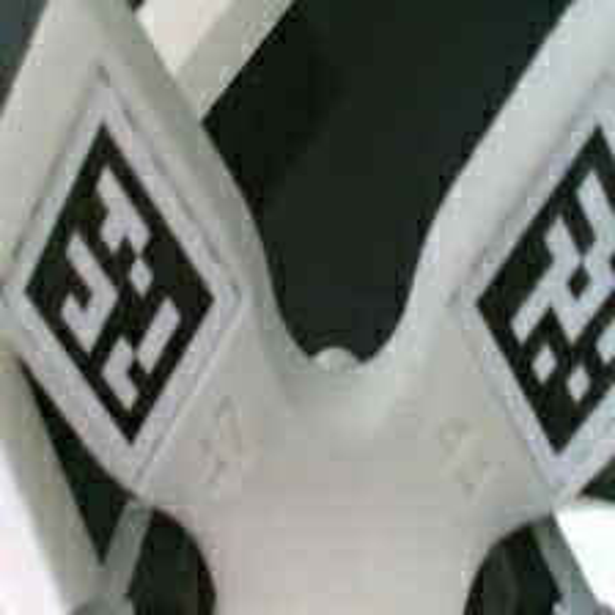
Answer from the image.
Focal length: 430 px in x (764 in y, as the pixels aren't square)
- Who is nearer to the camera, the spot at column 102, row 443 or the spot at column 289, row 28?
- the spot at column 102, row 443
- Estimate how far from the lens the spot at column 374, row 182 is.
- roughly 189 mm
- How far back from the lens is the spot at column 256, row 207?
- roughly 189 mm
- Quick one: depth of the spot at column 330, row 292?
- roughly 187 mm
